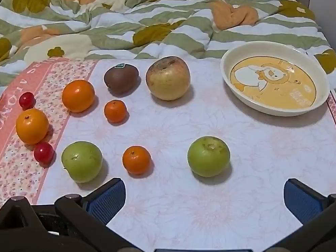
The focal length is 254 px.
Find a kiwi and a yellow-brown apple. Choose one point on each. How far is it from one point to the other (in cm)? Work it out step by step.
Kiwi: pixel (120, 79), depth ≈ 40.9 cm
Yellow-brown apple: pixel (168, 77), depth ≈ 37.8 cm
Gap across the image ≈ 8.7 cm
Depth gap = 40.9 − 37.8 = 3.1 cm
Straight-line distance = √(gap across the image² + depth gap²) = √(8.7² + 3.1²) = 9.2 cm
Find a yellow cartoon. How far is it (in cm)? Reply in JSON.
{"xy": [273, 79], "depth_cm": 45.8}
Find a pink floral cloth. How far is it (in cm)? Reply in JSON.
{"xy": [185, 211], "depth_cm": 29.6}
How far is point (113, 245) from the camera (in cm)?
6.2
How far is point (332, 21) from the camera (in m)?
1.105
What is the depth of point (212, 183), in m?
0.323
